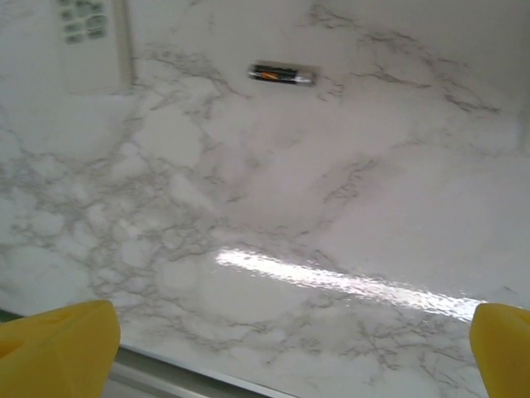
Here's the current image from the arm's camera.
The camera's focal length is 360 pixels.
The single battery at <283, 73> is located 16.6 cm from the end effector's fingertips.
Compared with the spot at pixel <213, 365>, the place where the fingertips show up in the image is higher.
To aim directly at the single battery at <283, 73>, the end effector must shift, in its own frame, up.
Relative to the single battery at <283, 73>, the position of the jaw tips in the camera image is lower.
